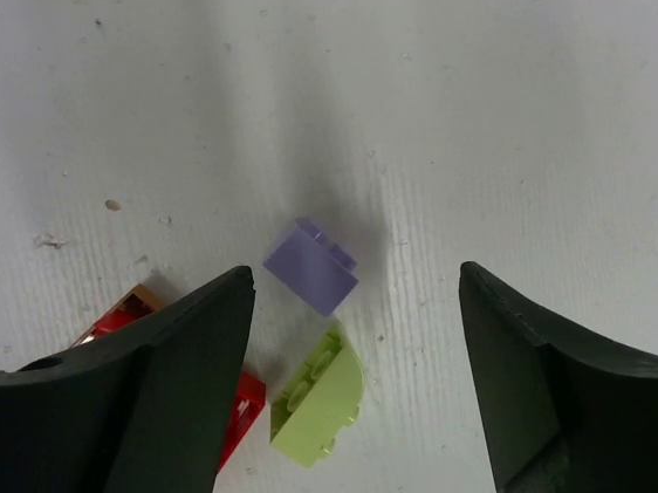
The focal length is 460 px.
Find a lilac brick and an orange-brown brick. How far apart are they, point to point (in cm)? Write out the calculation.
Lilac brick: at (312, 267), depth ≈ 17.2 cm
Orange-brown brick: at (134, 301), depth ≈ 17.8 cm
Offset in the image plane ≈ 7.1 cm
Depth offset = 17.8 - 17.2 = 0.6 cm
Straight-line distance = √(offset in the image plane² + depth offset²) = √(7.1² + 0.6²) = 7.1 cm
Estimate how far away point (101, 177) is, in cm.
18.3
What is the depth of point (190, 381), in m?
0.099
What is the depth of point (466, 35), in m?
0.208
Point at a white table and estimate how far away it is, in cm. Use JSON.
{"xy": [522, 107], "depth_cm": 21.7}
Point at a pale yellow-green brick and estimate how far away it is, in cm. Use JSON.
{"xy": [317, 392], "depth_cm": 17.6}
